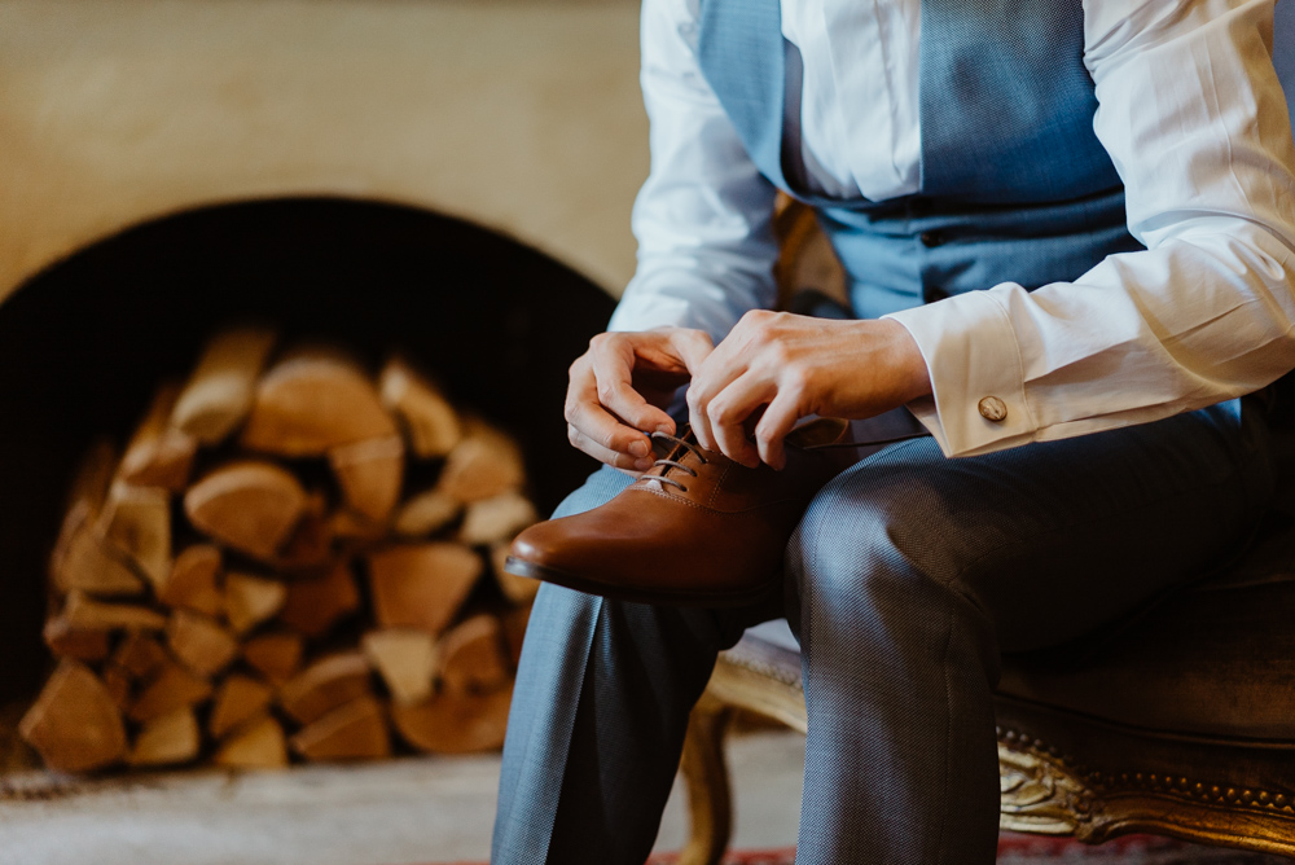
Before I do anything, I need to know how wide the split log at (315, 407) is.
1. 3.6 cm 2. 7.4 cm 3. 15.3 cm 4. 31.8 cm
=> 3.
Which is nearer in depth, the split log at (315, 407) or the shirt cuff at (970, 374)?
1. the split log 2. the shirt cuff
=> 2.
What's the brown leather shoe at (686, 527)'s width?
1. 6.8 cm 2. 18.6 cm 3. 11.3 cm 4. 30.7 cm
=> 3.
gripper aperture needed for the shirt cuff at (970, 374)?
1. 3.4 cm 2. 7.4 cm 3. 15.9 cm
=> 2.
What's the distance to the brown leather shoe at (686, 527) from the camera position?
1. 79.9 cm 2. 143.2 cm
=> 1.
